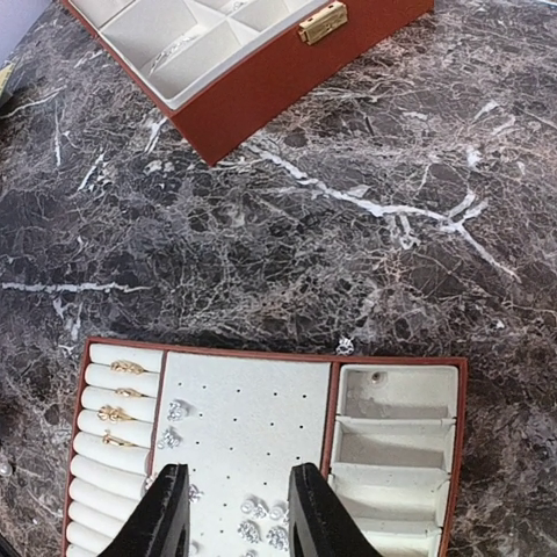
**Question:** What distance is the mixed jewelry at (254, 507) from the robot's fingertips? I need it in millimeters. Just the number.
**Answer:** 88

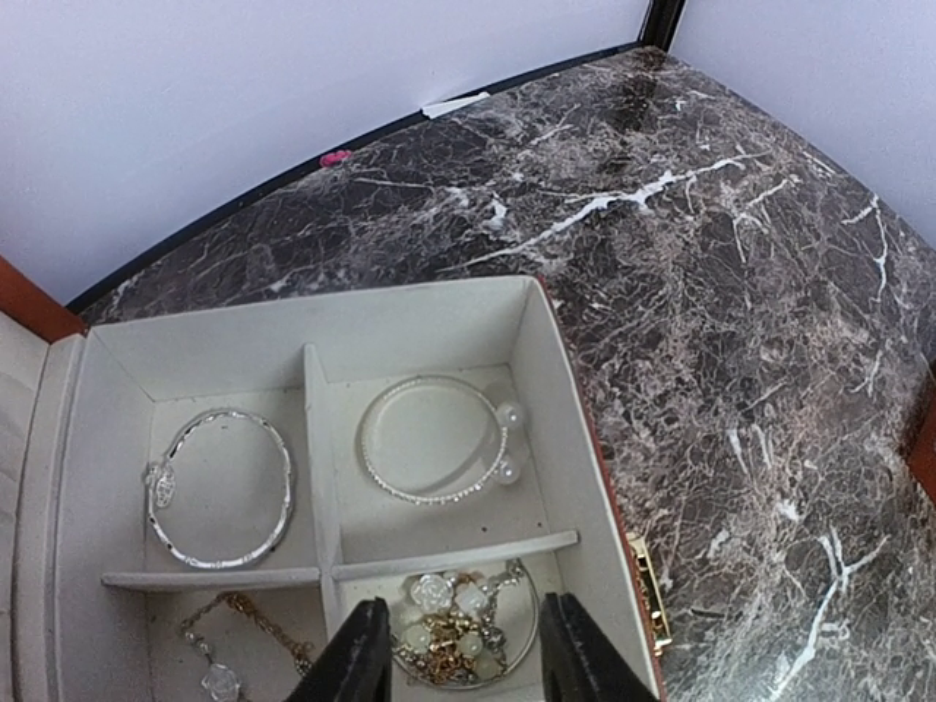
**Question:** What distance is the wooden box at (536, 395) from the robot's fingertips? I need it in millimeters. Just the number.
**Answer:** 105

